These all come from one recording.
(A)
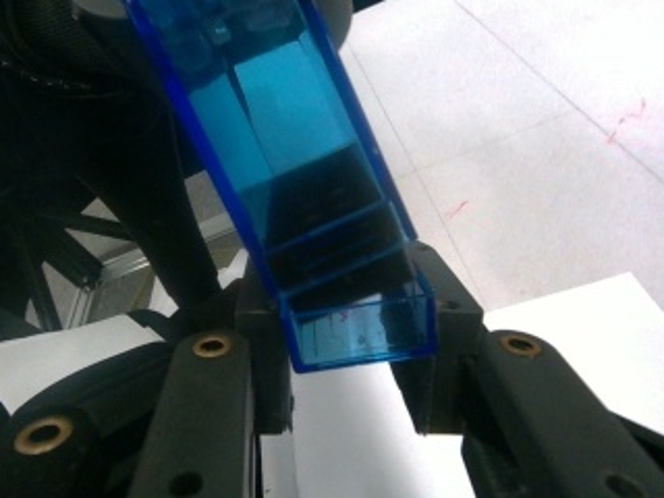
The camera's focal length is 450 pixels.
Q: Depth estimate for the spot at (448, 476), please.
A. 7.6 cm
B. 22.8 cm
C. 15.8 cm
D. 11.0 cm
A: C
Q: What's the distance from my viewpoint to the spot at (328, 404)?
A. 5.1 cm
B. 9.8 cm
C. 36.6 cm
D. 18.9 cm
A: D
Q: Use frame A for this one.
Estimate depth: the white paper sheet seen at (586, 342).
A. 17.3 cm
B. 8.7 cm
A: A
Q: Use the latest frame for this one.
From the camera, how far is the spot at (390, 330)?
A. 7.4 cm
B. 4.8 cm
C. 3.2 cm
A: A
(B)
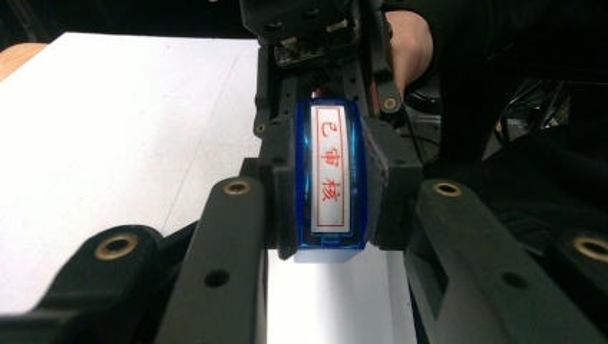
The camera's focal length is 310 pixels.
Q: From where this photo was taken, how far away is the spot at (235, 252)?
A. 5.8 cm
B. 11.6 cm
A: A
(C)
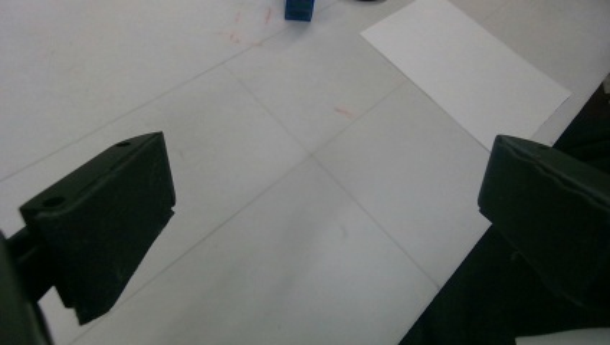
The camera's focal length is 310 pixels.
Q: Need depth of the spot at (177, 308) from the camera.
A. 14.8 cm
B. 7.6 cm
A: A
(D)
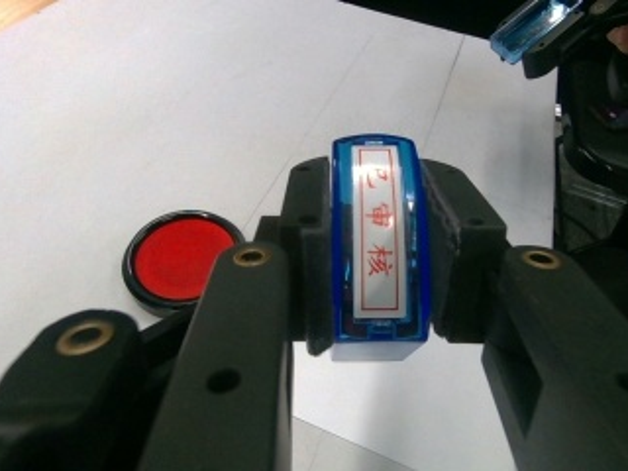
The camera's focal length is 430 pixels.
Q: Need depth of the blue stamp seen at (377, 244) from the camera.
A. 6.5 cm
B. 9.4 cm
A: B
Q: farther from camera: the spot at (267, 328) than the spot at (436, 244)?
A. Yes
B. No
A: B
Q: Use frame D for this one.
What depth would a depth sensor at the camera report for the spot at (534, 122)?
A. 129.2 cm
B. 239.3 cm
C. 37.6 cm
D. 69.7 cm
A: C
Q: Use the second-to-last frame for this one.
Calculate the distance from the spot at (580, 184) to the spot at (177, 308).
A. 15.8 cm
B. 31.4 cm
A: A
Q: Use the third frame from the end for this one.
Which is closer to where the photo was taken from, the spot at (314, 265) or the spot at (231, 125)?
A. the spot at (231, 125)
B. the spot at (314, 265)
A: B
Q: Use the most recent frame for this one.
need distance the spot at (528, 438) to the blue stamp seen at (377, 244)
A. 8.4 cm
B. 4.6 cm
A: B
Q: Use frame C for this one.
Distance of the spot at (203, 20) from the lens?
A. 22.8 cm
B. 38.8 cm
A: A
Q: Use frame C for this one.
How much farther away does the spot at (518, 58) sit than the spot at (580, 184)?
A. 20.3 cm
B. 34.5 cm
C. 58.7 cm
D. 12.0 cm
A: A
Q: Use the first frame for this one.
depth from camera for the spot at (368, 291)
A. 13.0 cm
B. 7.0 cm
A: B
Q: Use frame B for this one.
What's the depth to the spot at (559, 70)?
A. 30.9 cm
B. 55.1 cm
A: A
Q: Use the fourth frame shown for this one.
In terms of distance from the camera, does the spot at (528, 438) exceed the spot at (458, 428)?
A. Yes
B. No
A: B
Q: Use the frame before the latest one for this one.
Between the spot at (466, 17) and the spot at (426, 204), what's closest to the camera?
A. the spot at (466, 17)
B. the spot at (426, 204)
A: B
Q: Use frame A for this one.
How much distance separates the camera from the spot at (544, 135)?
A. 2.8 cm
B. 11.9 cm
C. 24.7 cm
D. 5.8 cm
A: C
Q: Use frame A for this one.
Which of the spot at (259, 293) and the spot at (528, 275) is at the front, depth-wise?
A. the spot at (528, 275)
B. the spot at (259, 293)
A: B
